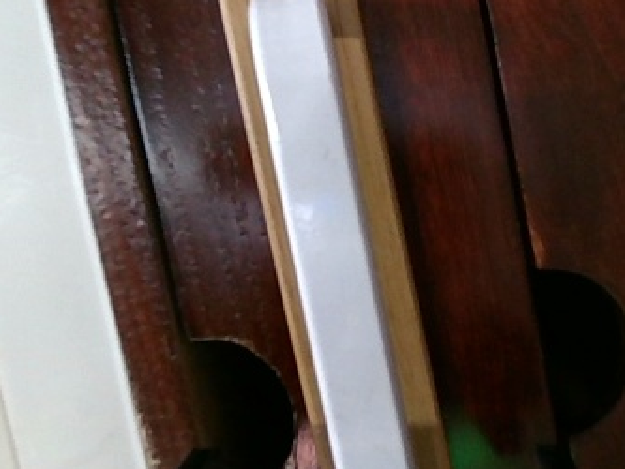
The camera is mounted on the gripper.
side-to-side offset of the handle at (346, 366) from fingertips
0.1 in to the left

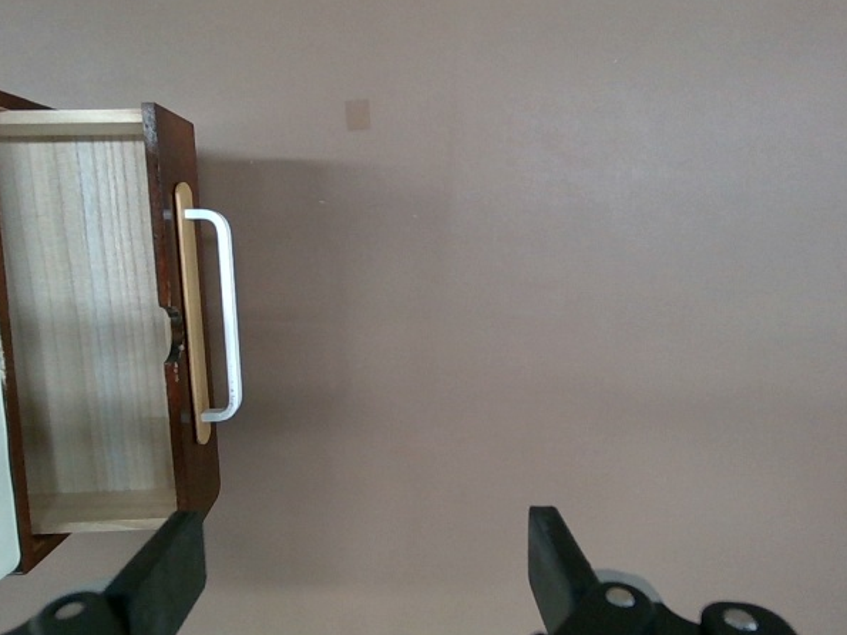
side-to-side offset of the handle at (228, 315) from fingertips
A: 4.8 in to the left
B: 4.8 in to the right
A

